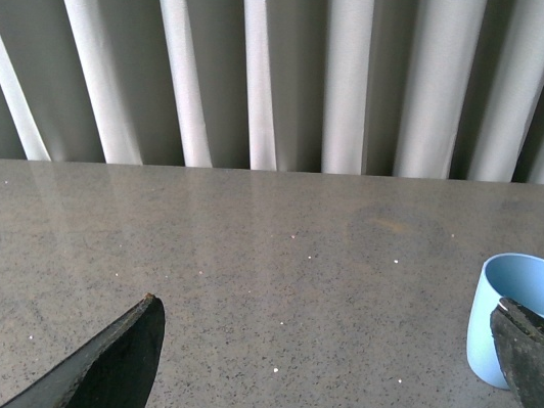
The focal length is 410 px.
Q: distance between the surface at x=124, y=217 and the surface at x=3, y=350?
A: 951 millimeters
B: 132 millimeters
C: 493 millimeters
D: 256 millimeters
D
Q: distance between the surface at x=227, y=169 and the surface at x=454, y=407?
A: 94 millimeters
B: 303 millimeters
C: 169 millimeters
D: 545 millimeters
D
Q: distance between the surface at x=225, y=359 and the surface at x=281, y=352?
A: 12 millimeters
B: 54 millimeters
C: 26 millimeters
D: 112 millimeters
B
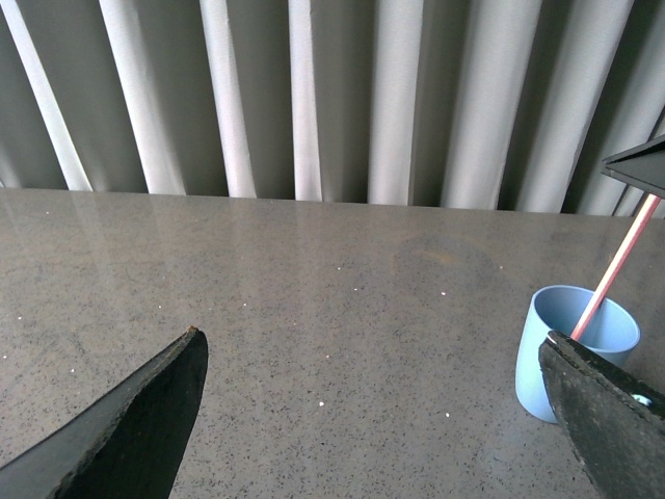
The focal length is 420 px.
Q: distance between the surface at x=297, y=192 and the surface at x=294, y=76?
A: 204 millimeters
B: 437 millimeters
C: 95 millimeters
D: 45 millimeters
A
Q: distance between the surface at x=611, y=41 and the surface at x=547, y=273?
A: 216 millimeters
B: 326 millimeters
B
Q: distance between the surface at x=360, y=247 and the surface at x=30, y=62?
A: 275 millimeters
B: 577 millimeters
B
